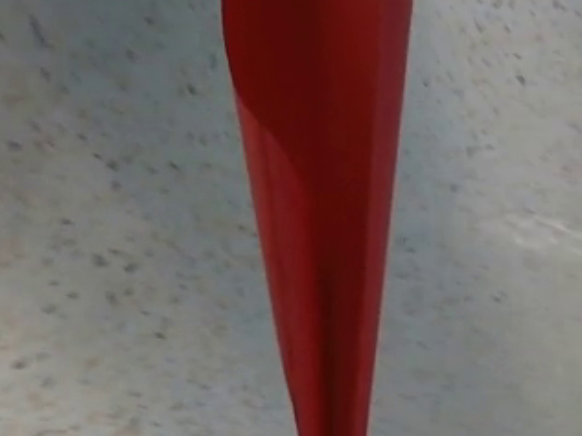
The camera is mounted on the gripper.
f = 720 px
i need the depth for the surface at x=430, y=332
(1) 0.215 meters
(2) 0.313 meters
Answer: 2
i need the depth for the surface at x=85, y=179
(1) 0.194 meters
(2) 0.406 meters
Answer: 1
i need the depth for the surface at x=58, y=401
(1) 0.321 meters
(2) 0.199 meters
Answer: 2
i need the depth for the surface at x=205, y=190
(1) 0.124 meters
(2) 0.390 meters
(3) 0.220 meters
(4) 0.690 meters
Answer: 3
i need the depth for the surface at x=341, y=227
(1) 0.033 meters
(2) 0.022 meters
(3) 0.076 meters
(4) 0.050 meters
Answer: 3
i need the depth for the surface at x=50, y=363
(1) 0.287 meters
(2) 0.196 meters
Answer: 2
